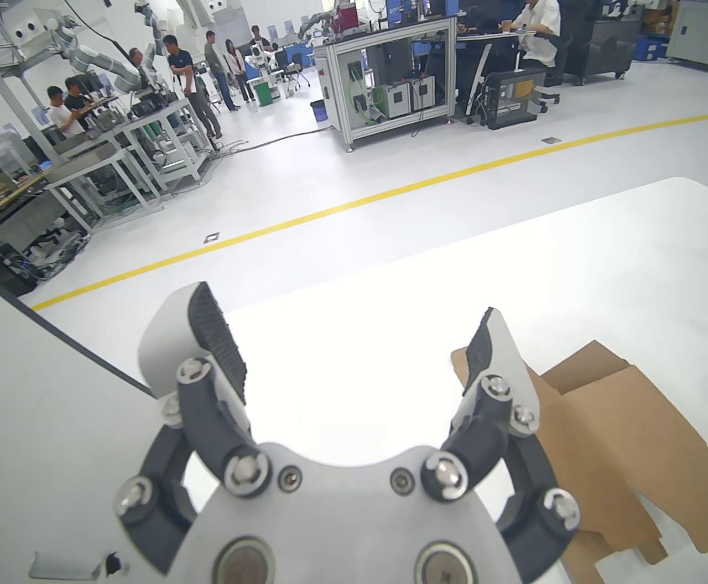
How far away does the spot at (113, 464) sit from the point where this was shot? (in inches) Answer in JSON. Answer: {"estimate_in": 18}
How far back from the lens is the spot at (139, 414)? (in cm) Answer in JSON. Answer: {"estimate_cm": 56}
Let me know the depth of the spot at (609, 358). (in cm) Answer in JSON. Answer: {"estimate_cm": 24}
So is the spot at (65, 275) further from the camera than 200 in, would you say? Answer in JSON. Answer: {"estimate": false}
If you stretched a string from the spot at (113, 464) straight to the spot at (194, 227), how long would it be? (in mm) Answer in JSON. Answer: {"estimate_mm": 2375}
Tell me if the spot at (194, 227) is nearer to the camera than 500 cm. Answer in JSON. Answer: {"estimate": true}
